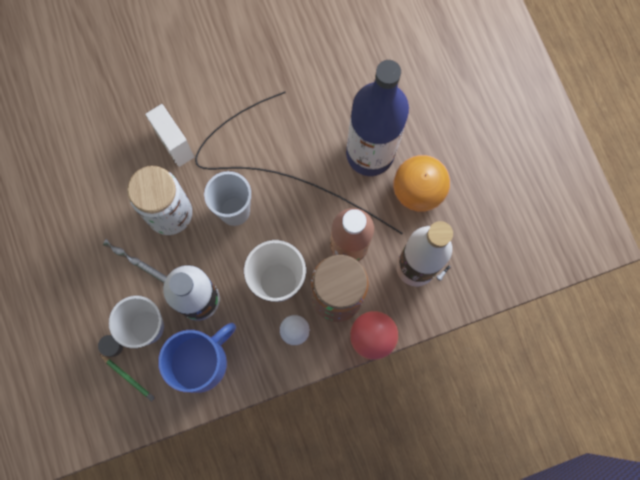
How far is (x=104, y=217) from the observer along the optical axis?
1.178 meters

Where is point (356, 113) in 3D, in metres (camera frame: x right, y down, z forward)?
(0.048, -0.165, 1.010)

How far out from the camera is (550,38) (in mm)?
2003

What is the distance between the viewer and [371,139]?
103.3 centimetres

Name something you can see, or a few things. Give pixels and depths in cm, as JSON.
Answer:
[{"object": "bottle", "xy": [425, 254], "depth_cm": 99.5}]

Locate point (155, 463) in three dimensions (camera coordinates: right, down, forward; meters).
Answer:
(-0.377, 0.513, 1.774)

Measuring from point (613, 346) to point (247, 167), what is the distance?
3.601 feet

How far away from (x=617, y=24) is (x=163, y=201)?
147.5 cm

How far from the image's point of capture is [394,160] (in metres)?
1.201

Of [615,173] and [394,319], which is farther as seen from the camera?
[615,173]

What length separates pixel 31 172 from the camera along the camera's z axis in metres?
1.192

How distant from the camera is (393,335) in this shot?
108.7 cm

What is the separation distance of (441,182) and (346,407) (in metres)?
0.840

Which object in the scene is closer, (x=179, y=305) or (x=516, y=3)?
(x=179, y=305)

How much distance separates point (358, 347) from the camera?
108.9 cm

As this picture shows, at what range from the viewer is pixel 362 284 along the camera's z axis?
1.007 meters

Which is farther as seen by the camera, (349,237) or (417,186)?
(417,186)

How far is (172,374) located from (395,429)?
818 millimetres
